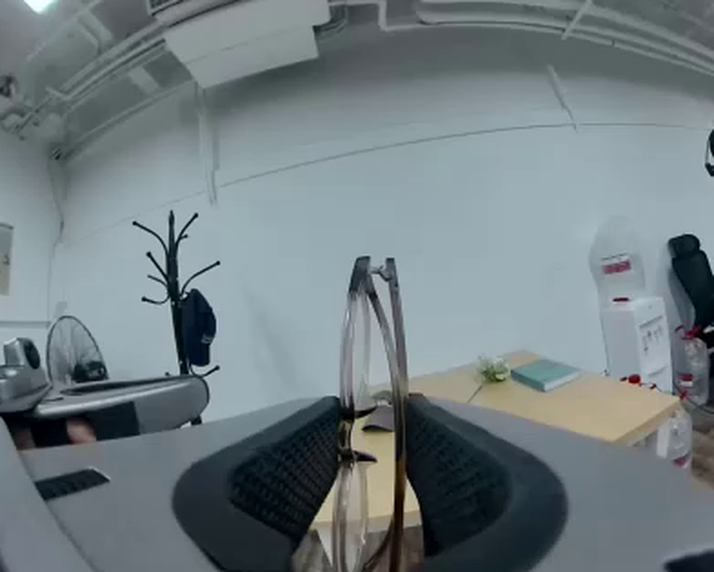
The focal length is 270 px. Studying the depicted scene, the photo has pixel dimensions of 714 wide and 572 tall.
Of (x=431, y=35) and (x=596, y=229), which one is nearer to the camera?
(x=596, y=229)

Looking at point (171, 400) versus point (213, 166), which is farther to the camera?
point (213, 166)

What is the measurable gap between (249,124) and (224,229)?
0.88m

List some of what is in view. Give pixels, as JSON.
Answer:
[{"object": "glasses", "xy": [375, 376]}]

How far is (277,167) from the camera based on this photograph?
5.969ft

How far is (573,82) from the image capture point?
1655mm

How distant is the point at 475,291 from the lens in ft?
5.39

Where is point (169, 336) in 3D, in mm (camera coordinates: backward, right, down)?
(-1797, -1352, 389)

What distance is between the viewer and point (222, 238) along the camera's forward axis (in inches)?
71.75

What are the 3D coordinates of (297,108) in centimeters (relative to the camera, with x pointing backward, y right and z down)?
(-186.0, -47.8, -136.8)

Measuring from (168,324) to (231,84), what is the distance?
2.06 metres

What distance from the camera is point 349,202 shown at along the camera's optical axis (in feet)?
5.75

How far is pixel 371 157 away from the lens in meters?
1.76

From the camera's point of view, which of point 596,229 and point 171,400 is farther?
point 596,229

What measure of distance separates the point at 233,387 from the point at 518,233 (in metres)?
2.16

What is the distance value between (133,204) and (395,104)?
2284 millimetres

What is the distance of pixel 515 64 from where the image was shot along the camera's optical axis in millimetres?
1719

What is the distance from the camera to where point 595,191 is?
1.59 meters
